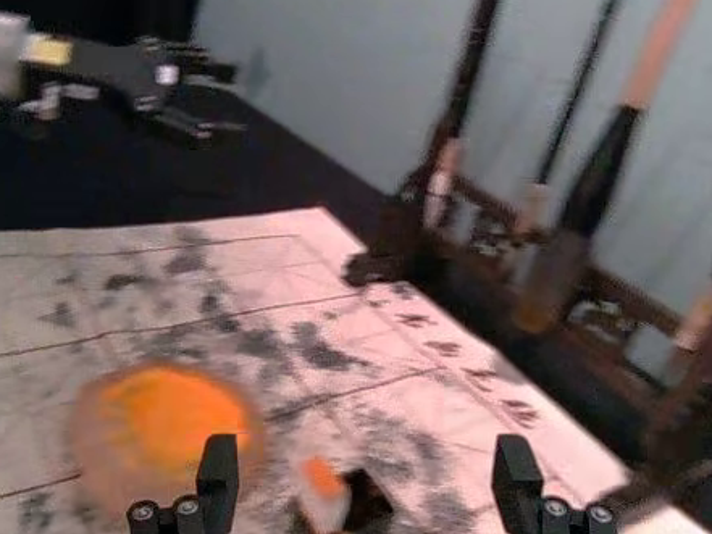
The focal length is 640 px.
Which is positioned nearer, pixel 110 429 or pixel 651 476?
pixel 110 429

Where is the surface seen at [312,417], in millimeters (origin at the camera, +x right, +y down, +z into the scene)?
(-25, 86, 365)

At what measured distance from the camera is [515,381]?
43.6cm

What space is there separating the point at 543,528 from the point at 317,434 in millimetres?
227

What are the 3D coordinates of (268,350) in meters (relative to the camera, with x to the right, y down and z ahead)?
(-0.056, 0.054, 0.411)

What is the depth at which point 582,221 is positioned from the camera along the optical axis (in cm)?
35.5

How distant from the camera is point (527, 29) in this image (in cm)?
53.9

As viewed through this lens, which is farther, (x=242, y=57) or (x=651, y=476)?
(x=242, y=57)

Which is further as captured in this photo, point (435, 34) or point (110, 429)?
point (435, 34)

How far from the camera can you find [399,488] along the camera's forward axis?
0.333 metres

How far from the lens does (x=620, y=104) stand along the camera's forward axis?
33.2 centimetres

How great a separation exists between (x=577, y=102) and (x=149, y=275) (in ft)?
1.009

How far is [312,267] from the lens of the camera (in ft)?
1.703

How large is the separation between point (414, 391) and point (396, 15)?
42.3 centimetres

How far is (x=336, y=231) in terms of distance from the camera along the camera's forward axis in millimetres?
585

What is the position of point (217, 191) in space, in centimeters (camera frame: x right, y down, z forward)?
(-13.4, -7.3, 60.9)

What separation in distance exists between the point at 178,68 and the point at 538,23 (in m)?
0.297

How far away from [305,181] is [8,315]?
0.360 metres

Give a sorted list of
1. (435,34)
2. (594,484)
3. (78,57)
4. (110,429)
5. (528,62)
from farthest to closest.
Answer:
(435,34)
(528,62)
(78,57)
(594,484)
(110,429)

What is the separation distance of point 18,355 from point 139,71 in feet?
0.671

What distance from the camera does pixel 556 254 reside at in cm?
36.3

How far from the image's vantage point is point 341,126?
750 mm

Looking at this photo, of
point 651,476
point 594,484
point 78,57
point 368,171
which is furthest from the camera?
point 368,171
